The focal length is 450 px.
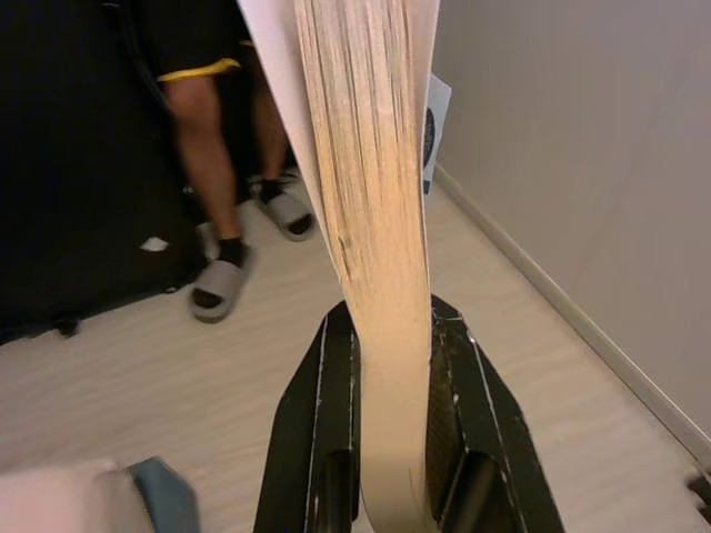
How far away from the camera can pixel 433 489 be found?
77mm

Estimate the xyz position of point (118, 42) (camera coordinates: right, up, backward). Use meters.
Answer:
(-0.445, 0.414, -0.845)

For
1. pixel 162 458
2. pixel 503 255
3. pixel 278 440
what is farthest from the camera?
pixel 503 255

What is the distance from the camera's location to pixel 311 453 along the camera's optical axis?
0.064m

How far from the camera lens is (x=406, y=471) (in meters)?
0.080

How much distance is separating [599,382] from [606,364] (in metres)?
0.048

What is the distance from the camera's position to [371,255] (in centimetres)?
7.8

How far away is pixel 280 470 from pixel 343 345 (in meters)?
0.023

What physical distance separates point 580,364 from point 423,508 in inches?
43.10

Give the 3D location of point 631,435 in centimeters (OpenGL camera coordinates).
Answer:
(56.5, -35.2, -93.4)

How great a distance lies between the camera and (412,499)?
0.261ft

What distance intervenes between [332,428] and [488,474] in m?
0.023

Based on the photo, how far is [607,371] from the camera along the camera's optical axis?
1.013 meters

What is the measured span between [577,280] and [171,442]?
0.908m

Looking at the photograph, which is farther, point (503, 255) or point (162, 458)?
point (503, 255)

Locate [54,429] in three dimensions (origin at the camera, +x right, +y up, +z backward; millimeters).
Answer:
(-664, -360, -998)

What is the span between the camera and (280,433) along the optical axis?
6.7 centimetres

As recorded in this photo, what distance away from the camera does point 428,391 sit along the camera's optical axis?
79 mm

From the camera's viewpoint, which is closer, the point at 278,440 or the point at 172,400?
the point at 278,440

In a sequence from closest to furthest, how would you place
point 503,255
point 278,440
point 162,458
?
point 278,440
point 162,458
point 503,255

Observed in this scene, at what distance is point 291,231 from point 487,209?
0.550m

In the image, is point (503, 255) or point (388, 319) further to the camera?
point (503, 255)

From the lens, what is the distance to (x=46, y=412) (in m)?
1.025
